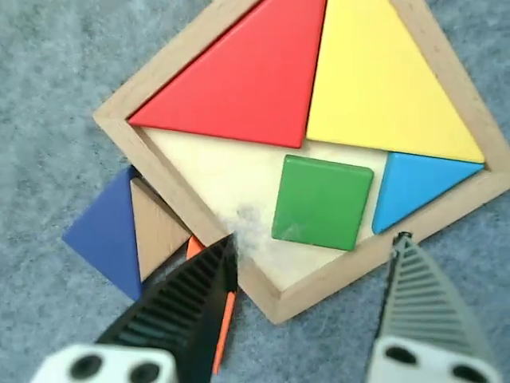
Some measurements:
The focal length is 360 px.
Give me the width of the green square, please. 1.4 in
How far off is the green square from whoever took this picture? 5.8 in
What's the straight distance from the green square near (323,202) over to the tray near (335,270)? 1.3 in
